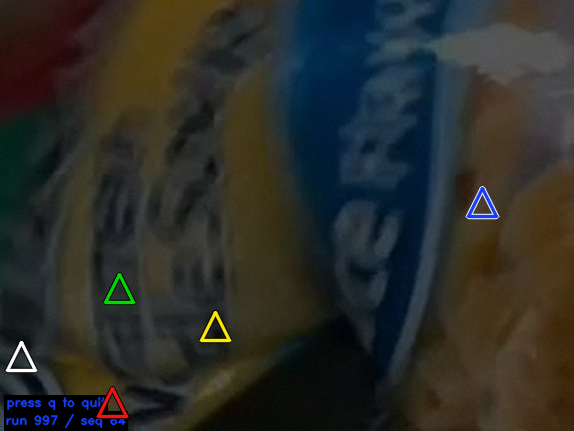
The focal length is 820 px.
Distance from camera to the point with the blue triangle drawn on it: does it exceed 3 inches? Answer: yes
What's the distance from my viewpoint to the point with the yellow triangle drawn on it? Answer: approximately 4.1 inches
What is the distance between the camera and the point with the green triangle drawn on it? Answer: approximately 4.3 inches
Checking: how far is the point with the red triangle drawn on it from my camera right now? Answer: approximately 4.4 inches
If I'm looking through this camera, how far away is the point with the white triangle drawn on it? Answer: approximately 4.6 inches
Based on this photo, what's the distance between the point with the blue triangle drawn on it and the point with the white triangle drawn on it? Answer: approximately 2.6 inches
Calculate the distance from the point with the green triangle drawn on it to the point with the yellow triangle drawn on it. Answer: approximately 0.5 inches
